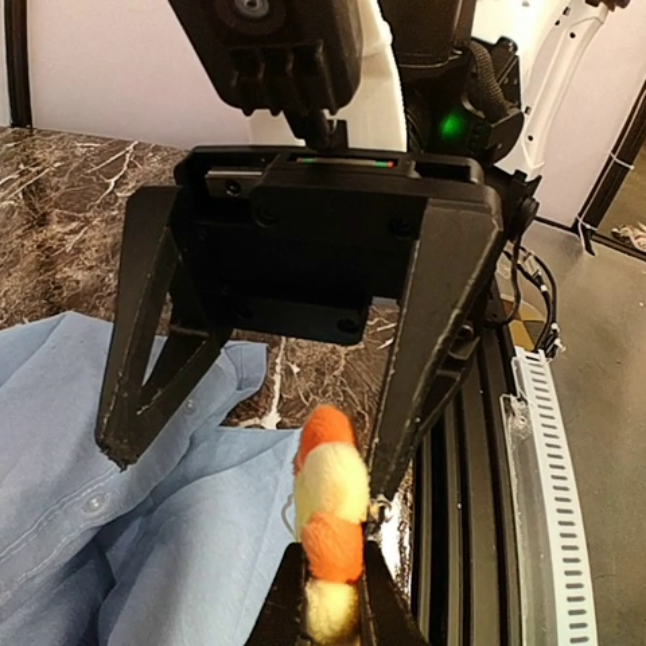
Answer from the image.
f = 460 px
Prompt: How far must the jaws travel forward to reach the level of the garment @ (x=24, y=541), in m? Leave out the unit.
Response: 0.036

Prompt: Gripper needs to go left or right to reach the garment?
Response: left

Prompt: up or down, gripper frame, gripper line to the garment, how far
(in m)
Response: down by 0.056

